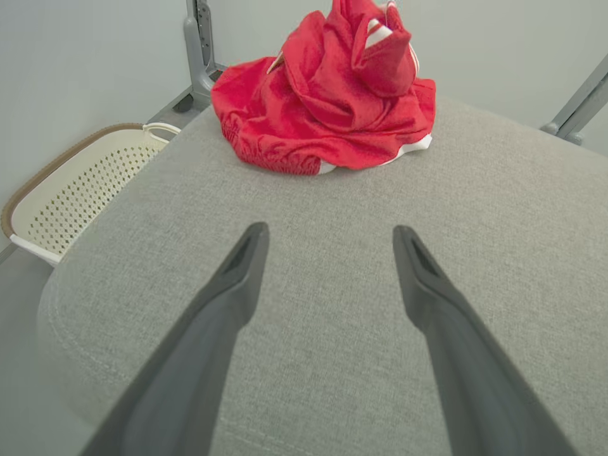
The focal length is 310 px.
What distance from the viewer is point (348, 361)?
21.8 cm

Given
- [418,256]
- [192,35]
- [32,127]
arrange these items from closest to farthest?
[418,256] < [32,127] < [192,35]

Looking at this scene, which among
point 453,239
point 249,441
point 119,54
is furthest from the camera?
point 119,54

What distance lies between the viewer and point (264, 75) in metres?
0.325

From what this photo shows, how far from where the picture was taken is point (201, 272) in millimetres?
240

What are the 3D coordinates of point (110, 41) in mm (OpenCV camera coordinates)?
(-357, -345, 563)

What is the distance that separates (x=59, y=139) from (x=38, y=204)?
0.388 feet

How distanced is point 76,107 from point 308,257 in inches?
21.93

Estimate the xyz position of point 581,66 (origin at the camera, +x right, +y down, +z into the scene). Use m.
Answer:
(0.633, -0.369, 0.633)

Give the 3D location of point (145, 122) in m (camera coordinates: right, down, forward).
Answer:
(-0.380, -0.255, 0.751)

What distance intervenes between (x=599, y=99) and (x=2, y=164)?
1198 mm

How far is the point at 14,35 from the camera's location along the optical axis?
1.353 feet

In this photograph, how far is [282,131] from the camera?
28.9 cm

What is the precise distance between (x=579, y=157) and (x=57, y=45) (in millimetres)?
805

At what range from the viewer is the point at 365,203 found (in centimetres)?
29.0

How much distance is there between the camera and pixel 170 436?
2.22 inches

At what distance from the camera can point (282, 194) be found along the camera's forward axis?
0.939 ft

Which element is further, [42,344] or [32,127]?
[32,127]

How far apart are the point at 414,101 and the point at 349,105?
0.269 feet

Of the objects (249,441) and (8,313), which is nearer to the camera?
(249,441)

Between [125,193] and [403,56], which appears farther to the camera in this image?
[125,193]

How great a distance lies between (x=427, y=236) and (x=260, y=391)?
0.186 m

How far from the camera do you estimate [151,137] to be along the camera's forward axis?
65.7 cm
